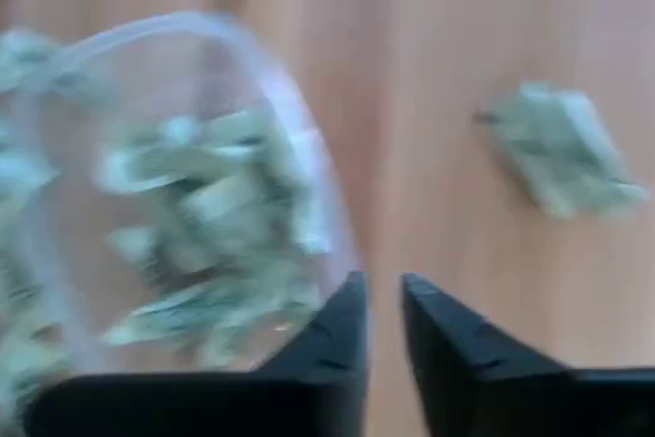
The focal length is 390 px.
The sideways and vertical offset from the gripper's axis to the tub seen at (141, 159) is 90 millimetres to the left and 25 millimetres up.
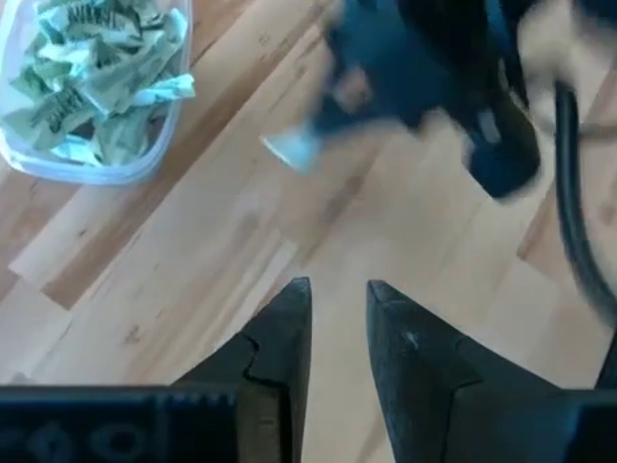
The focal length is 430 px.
The sideways and vertical offset from the gripper's axis to the pinched sachet seen at (299, 149) is 14 millimetres to the left and 6 millimetres up.
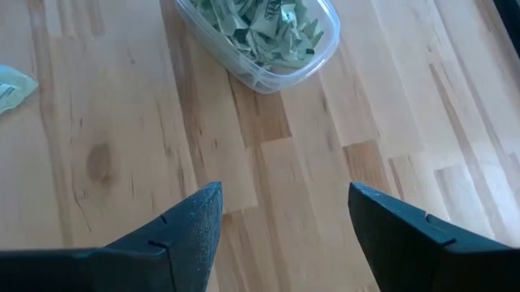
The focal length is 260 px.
The sideways and vertical offset from the gripper's axis to the tub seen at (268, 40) is 6 millimetres to the left and 61 millimetres up.
